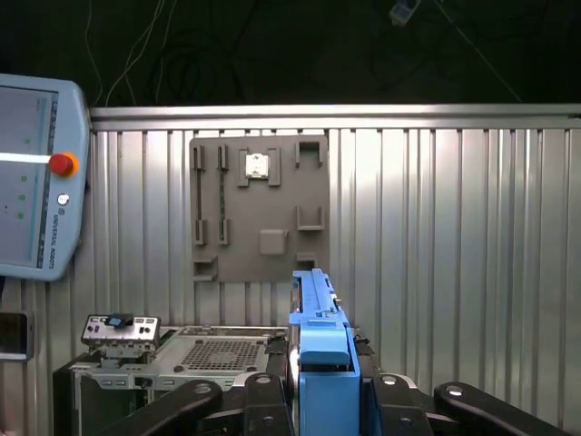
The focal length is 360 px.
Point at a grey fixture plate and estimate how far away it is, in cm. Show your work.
Location: (258, 210)
Edge pixels: (258, 137), (261, 283)
Apparent size = √((261 - 258)² + (283 - 137)²) = 146 px
Real size ≈ 21.9 cm
Distance = focal length × real size / apparent size = 360 × 21.9 / 146 = 54.0 cm
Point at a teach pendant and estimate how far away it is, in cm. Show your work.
Location: (36, 182)
Edge pixels: (44, 78), (44, 280)
Apparent size = 280 - 78 = 202 px
Real size ≈ 29.4 cm
Distance = focal length × real size / apparent size = 360 × 29.4 / 202 = 52.4 cm
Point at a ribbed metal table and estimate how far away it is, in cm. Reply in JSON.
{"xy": [454, 235], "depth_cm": 53.9}
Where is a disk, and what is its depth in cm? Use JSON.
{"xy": [319, 341], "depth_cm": 12.3}
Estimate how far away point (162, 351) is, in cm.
44.6
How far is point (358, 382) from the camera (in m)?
0.118
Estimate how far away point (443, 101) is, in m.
1.354
